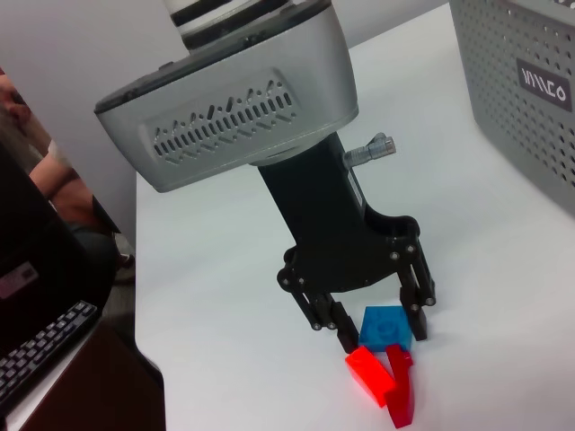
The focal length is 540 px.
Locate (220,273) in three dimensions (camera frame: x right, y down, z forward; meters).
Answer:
(-0.064, 0.049, 0.484)

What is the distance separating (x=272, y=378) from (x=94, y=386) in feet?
1.864

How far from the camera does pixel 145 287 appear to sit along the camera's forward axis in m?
0.510

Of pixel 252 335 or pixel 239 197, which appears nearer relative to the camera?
pixel 252 335

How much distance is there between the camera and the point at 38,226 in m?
0.663

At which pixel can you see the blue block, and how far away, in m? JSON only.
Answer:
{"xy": [386, 328], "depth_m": 0.359}

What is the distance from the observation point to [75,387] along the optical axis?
81.0 centimetres

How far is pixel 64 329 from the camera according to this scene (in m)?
0.816

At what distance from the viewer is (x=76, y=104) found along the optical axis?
0.726 meters

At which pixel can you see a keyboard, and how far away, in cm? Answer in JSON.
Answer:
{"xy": [36, 355], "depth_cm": 78.9}

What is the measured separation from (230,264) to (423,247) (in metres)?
0.173

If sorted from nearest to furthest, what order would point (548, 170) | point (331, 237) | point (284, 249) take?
point (331, 237), point (548, 170), point (284, 249)

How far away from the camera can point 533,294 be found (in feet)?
1.145

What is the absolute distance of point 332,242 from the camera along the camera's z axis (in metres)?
0.300

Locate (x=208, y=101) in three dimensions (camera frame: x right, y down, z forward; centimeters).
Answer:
(-3.3, -4.6, 21.3)

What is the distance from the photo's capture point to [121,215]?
32.86 inches

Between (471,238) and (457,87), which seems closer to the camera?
(471,238)

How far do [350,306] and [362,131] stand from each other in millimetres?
237

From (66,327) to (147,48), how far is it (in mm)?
426
